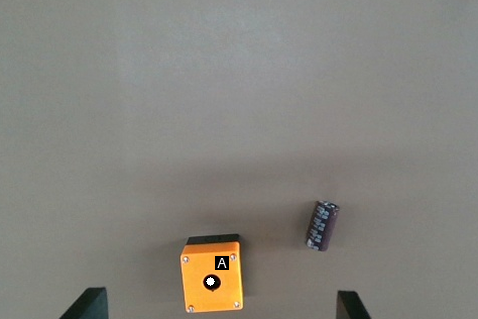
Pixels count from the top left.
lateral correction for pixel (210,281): Left.
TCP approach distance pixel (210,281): 12.4 inches.
